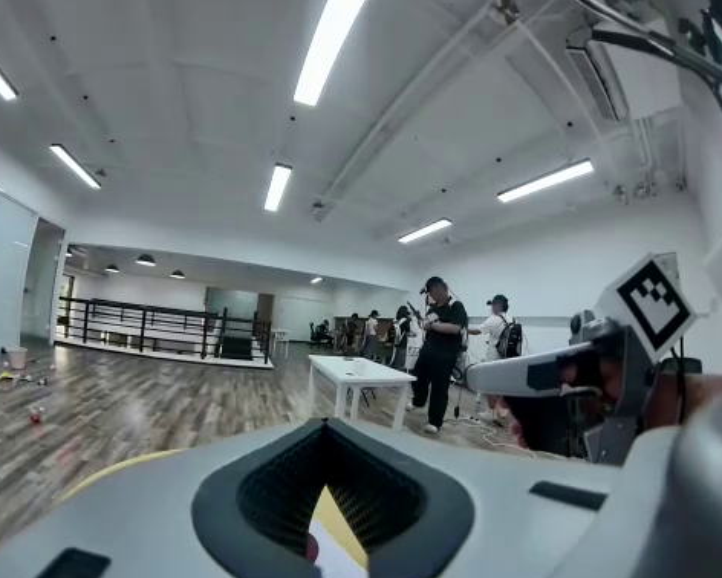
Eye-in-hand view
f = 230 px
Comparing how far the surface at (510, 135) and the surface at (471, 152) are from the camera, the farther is the surface at (471, 152).
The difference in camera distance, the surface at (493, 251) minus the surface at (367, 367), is 2.74 meters.
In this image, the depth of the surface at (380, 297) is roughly 6.04 meters.
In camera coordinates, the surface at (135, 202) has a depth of 3.20 meters.
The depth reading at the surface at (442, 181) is 3.66 meters.
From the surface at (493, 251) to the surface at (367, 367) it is 4.09 meters.
